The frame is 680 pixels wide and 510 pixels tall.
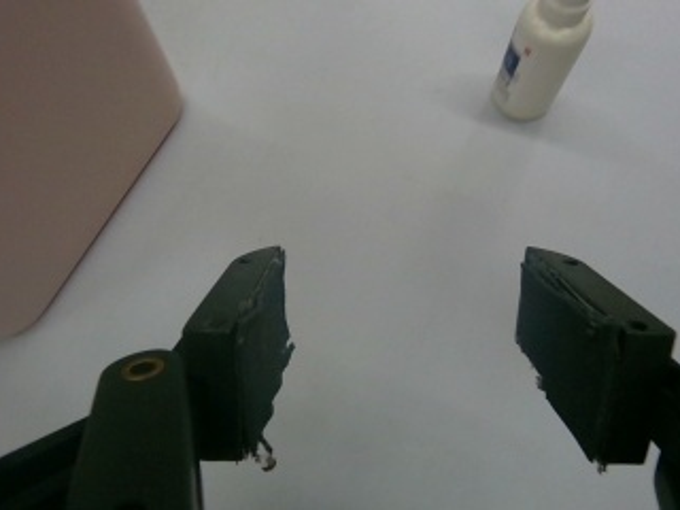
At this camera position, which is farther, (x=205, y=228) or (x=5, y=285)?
(x=205, y=228)

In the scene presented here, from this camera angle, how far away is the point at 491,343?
19.0 centimetres

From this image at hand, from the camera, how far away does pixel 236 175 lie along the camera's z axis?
225 millimetres

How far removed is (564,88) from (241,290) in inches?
8.78

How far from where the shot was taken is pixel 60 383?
0.195 meters

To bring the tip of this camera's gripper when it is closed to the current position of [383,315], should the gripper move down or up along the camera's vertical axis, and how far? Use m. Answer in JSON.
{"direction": "down", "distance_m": 0.019}

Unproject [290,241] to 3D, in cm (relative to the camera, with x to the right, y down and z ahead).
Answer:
(-2.2, -0.6, 21.2)

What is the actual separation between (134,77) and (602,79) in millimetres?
227

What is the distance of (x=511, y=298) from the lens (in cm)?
19.6

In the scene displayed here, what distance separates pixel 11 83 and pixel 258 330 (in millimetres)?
132

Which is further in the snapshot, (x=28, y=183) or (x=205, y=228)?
(x=205, y=228)

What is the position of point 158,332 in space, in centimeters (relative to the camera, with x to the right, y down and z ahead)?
(-7.7, 3.3, 20.0)

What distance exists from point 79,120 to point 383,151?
12.9cm

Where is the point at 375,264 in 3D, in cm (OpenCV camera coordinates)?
(1.6, 0.4, 20.5)

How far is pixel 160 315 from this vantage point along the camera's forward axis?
20.3 cm

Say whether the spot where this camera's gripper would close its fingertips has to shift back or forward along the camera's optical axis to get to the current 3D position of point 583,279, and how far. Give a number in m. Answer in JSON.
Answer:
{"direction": "back", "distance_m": 0.030}

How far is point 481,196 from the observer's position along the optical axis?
0.214 meters

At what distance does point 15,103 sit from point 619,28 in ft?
0.935

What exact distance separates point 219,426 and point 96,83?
0.522 ft

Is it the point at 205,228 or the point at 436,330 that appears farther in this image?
the point at 205,228

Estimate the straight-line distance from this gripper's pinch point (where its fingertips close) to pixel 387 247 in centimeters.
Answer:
9.7

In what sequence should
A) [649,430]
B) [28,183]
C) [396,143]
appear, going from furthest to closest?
[396,143] → [28,183] → [649,430]

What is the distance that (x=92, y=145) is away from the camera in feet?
0.621

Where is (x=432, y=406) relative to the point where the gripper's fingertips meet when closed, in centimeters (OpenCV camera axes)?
(2.3, 5.4, 7.1)

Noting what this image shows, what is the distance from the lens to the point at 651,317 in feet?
0.223

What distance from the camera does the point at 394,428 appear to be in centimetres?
18.1

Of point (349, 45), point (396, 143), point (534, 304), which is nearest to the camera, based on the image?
point (534, 304)
